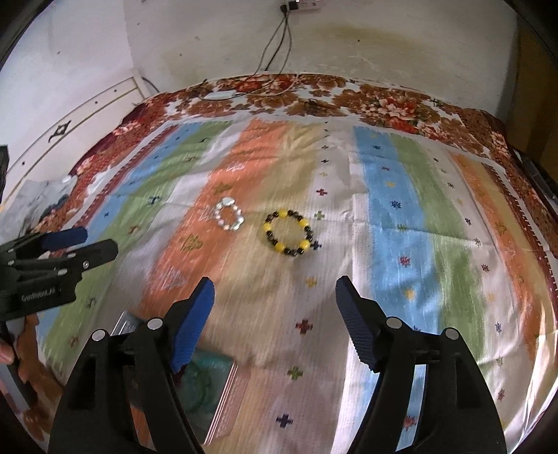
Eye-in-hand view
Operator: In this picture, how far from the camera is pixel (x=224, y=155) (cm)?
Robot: I'd say 48.5 centimetres.
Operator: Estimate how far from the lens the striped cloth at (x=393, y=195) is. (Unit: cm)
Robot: Estimated at 36.4 centimetres.
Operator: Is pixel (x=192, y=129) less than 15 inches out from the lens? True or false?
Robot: false
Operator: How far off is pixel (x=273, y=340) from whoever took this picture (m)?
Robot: Estimated at 0.220 metres.
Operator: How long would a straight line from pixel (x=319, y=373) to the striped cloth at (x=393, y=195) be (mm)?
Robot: Somewhere around 331 millimetres.
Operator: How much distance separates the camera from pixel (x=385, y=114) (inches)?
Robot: It's 24.7 inches away.
